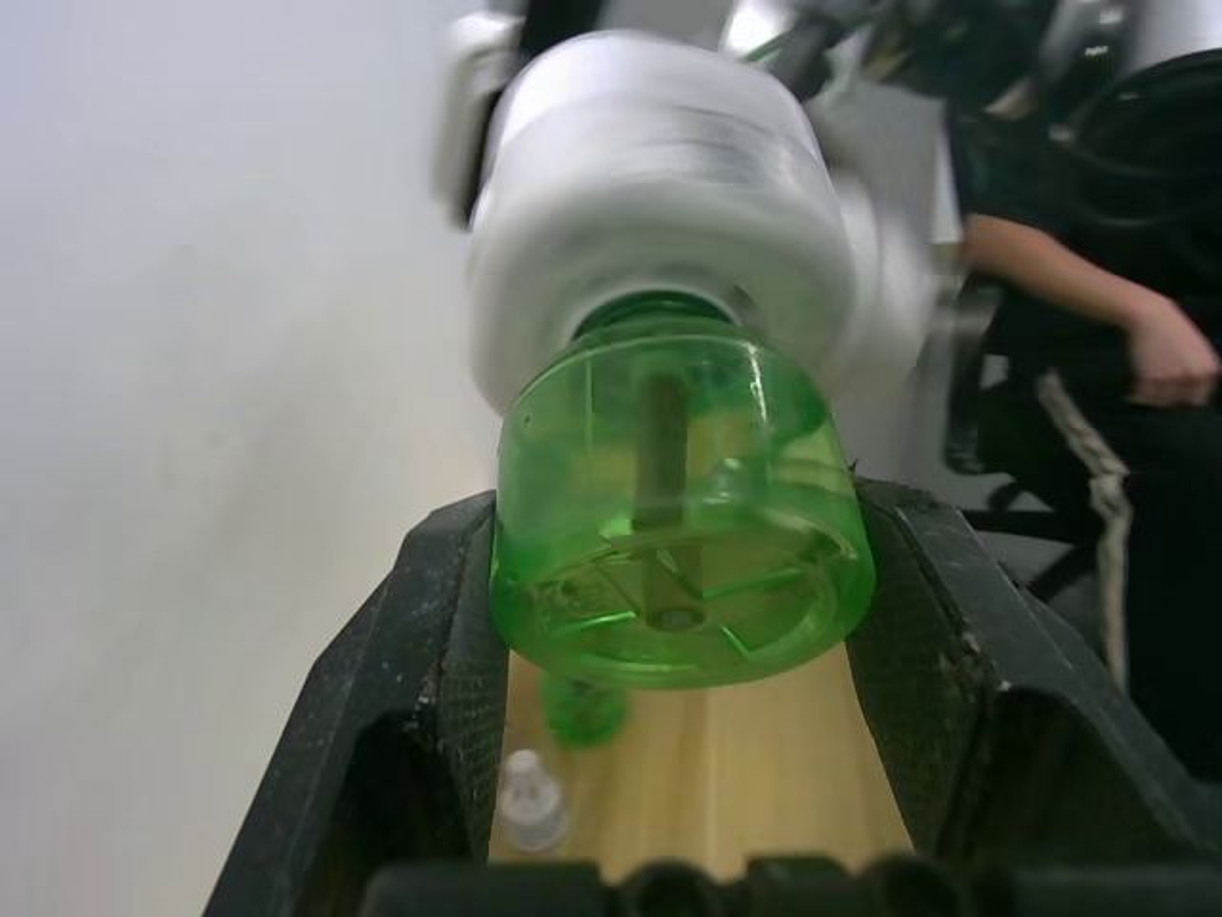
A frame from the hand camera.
How much jaw opening does the green bottle at pixel x=680, y=535 require in meters? Reply in plain English. -> Maybe 0.037 metres.
Camera-to-green bottle at pixel x=680, y=535 range in meters? Reply in plain English. -> The green bottle at pixel x=680, y=535 sits about 0.071 metres away.
